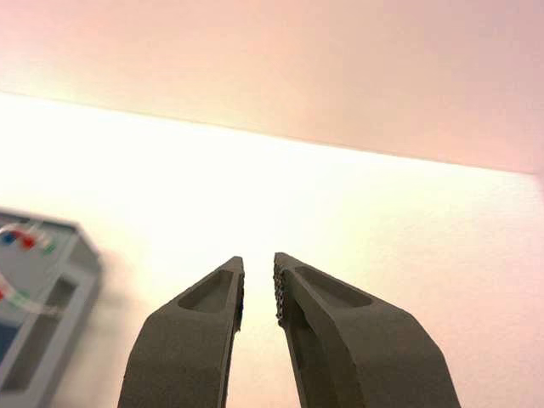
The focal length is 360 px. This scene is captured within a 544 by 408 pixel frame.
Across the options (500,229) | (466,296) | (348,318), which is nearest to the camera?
(348,318)

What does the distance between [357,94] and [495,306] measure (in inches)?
11.79

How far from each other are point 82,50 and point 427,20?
443mm

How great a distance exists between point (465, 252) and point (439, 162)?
15.0 centimetres

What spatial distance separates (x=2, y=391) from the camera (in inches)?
10.45

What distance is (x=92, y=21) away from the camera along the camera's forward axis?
0.453m

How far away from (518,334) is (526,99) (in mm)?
274

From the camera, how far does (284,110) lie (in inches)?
20.51

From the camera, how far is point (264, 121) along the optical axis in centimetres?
54.3

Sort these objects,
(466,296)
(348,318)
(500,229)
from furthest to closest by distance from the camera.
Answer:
1. (500,229)
2. (466,296)
3. (348,318)

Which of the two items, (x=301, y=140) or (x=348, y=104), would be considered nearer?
(x=348, y=104)

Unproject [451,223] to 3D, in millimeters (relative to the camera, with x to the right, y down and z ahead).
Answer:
(231, 25, 492)

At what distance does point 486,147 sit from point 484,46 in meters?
0.155

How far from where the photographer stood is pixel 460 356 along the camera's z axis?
0.393 m

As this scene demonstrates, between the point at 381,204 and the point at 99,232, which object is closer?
the point at 99,232

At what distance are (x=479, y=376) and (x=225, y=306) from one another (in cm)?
39.6

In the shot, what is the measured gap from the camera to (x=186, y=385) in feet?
0.220

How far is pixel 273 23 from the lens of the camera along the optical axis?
427mm

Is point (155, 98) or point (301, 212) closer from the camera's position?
point (301, 212)

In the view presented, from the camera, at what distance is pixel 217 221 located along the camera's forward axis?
1.540ft

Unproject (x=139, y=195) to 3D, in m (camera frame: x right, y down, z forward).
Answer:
(-0.183, -0.012, 0.485)

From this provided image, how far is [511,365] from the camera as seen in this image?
0.393 meters

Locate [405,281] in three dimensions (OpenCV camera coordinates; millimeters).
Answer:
(155, 91, 438)
